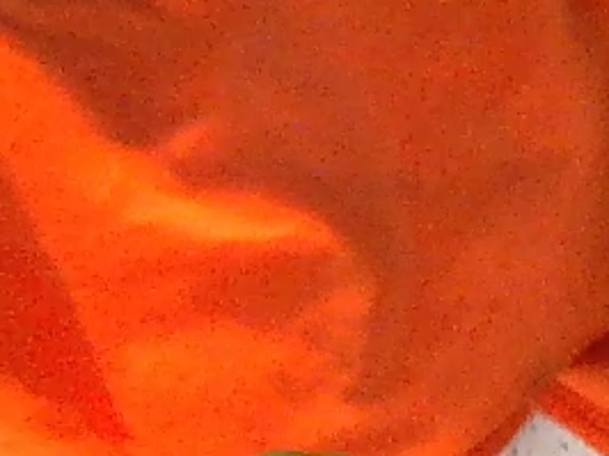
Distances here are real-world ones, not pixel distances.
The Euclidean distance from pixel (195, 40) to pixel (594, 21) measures 15.5 cm.
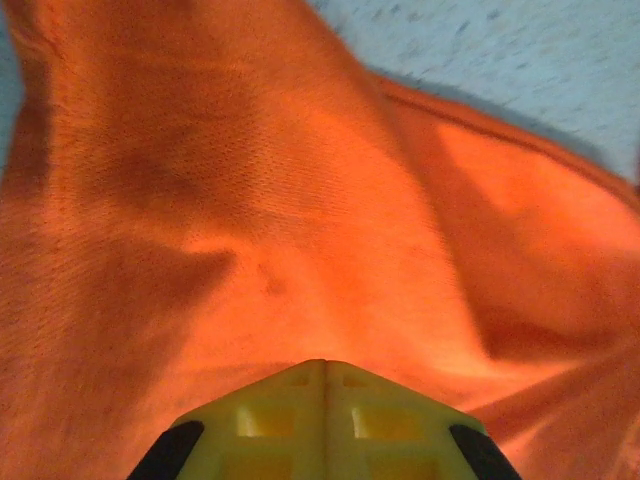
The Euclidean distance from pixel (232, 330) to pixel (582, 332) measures 25.3 cm.
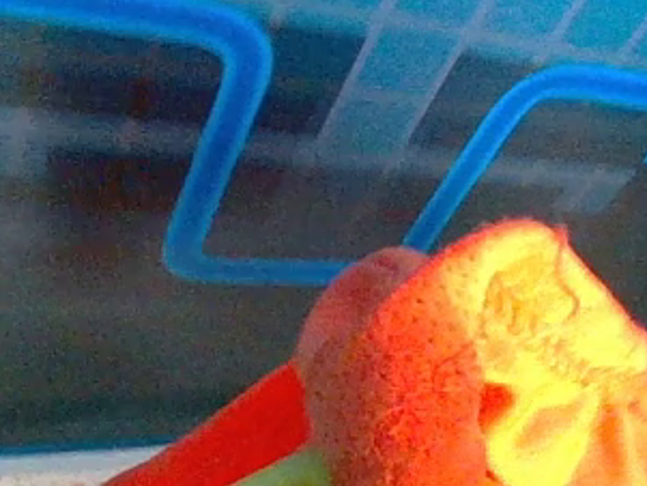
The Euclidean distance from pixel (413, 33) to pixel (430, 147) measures 6.5 cm.
